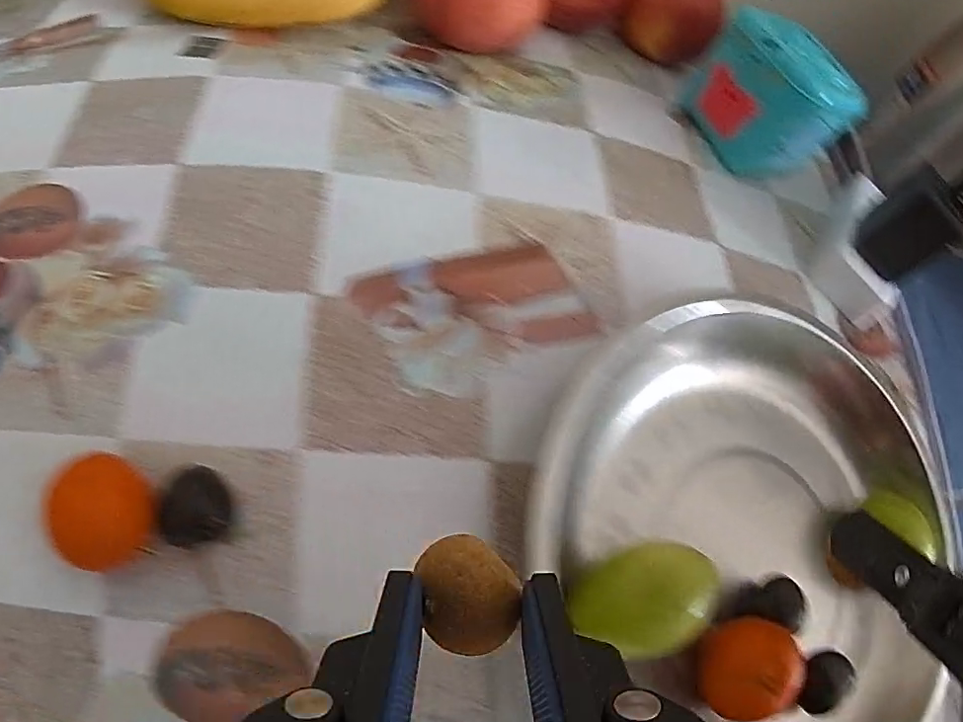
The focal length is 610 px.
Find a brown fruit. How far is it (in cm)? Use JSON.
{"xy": [469, 596], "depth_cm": 11.7}
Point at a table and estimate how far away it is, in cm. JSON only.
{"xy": [257, 208], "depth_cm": 22.4}
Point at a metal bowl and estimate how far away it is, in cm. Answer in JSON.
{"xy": [711, 366], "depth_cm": 24.8}
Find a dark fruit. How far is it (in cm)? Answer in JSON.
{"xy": [195, 507], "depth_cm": 16.6}
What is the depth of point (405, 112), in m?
0.261
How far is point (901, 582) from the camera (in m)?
0.128
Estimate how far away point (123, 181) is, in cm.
21.3
